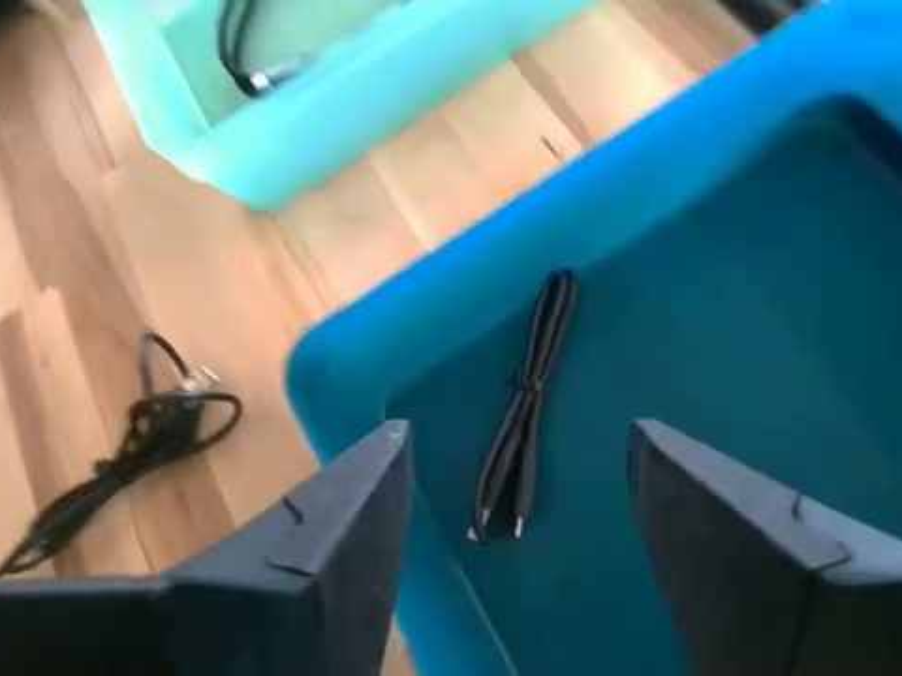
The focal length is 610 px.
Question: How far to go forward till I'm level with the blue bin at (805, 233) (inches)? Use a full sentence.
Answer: The axial distance from the jaws to the blue bin at (805, 233) is 6.1 inches.

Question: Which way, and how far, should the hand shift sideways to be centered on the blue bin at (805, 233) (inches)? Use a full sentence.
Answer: The horizontal offset in the image from the tool tip to the blue bin at (805, 233) is 5.0 inches right.

